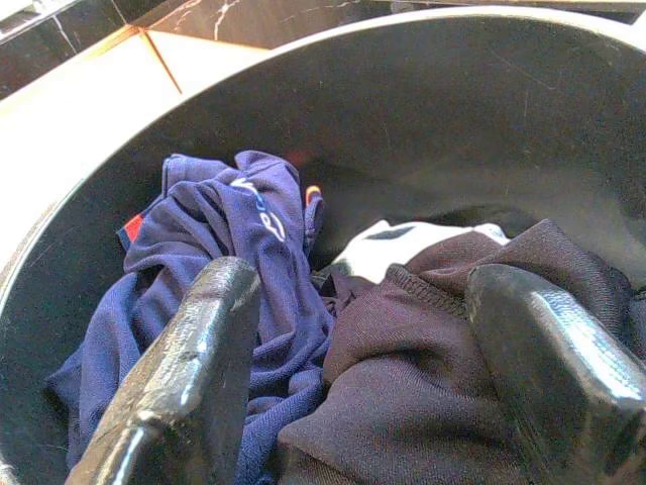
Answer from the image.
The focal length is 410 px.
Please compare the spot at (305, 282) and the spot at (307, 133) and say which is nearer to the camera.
the spot at (305, 282)
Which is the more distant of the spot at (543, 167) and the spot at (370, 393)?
the spot at (543, 167)
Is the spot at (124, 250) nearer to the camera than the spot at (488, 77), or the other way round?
the spot at (488, 77)
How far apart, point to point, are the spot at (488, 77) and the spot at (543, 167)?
5.5 centimeters
